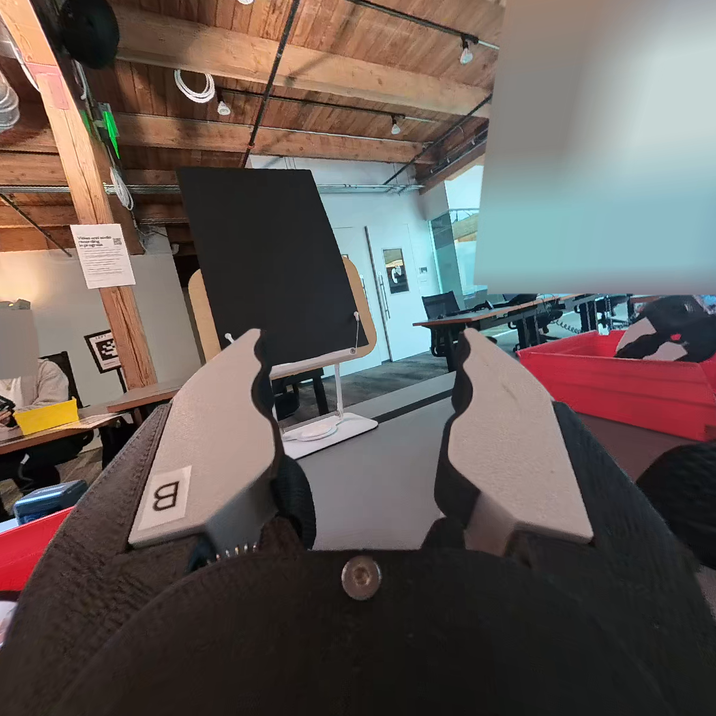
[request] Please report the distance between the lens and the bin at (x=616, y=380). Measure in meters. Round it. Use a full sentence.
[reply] The z-distance from the camera to the bin at (x=616, y=380) is 0.45 m.
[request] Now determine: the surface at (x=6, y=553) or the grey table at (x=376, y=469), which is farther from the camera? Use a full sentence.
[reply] Between the grey table at (x=376, y=469) and the surface at (x=6, y=553), the one that lies farther from the camera is the grey table at (x=376, y=469).
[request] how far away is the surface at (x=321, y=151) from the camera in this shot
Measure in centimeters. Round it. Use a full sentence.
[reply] In this image, the depth of the surface at (x=321, y=151) is roughly 446 cm.
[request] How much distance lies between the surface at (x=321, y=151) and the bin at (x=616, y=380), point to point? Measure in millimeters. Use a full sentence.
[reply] Between the surface at (x=321, y=151) and the bin at (x=616, y=380), the distance is 5008 mm.
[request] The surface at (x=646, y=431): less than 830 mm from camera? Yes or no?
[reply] Yes
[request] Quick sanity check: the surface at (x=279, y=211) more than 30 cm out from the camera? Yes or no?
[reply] Yes
